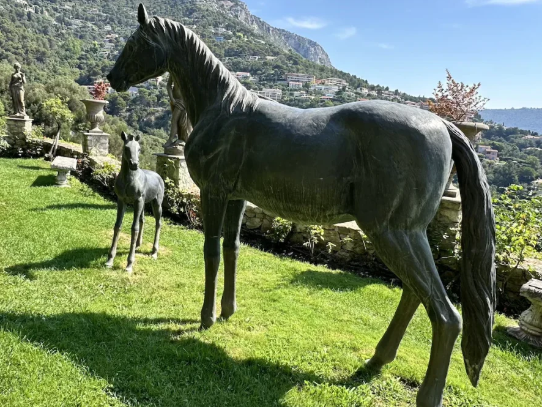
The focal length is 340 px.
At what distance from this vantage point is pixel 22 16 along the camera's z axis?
6452cm

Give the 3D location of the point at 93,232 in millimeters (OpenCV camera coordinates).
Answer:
(-3018, 490, 5722)

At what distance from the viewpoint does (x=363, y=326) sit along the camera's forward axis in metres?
3.64

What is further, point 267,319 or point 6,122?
point 6,122

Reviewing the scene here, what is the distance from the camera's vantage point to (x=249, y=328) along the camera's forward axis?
10.8 feet

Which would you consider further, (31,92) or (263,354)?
(31,92)

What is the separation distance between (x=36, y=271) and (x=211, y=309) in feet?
8.16

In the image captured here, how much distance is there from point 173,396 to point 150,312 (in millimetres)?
1304

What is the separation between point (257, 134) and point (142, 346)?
6.45 ft

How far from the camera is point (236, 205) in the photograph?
318cm

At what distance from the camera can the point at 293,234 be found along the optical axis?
6.51m

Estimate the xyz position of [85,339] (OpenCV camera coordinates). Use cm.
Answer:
(-154, 113, 279)

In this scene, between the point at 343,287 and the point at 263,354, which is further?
the point at 343,287

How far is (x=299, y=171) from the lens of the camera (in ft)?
7.75

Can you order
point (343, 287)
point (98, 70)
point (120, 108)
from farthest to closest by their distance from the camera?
point (98, 70) > point (120, 108) > point (343, 287)

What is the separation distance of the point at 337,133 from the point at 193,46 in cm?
148

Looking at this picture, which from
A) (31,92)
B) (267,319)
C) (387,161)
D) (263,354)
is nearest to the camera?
(387,161)

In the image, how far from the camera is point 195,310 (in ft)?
11.7

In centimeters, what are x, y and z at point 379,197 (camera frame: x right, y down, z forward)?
(66, -3, 214)

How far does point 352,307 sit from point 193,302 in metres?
1.85

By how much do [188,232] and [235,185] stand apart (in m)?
4.15

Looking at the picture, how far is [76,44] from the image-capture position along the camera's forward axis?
62529 mm

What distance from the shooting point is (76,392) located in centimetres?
219
